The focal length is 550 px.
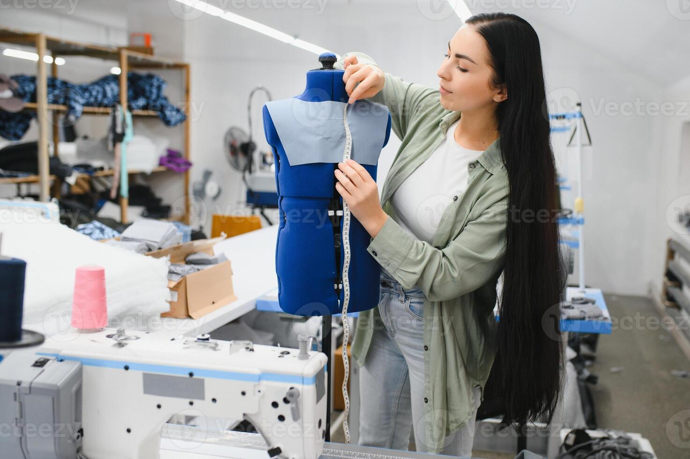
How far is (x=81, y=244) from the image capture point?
66.5 inches

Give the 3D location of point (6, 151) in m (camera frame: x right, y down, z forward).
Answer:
(-2.45, -0.57, 3.98)

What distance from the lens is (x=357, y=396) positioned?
2609mm

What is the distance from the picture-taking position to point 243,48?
5734 millimetres

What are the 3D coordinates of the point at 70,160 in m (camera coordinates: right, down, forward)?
(-2.46, -0.61, 4.92)

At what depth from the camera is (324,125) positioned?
1.25 metres

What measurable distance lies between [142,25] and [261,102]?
5.08 ft

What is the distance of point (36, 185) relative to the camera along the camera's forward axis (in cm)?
498

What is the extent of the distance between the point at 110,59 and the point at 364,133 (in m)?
4.73

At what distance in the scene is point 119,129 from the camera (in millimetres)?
4875

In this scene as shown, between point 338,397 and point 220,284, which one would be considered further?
point 338,397

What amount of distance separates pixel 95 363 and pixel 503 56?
1048 mm

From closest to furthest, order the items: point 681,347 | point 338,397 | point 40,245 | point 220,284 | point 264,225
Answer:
point 40,245 → point 220,284 → point 338,397 → point 681,347 → point 264,225

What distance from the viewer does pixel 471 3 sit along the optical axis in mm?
4633

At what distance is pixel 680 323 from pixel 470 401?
3.66 m

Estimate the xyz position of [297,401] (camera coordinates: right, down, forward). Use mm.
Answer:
(-86, 311, 995)

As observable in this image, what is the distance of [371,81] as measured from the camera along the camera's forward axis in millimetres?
1268

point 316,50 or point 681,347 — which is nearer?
point 681,347

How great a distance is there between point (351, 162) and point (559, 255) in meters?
0.57

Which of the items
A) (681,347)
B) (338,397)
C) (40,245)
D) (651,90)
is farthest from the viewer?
(651,90)

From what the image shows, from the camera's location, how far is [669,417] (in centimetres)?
304

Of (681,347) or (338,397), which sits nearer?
(338,397)

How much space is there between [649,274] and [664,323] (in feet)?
2.17
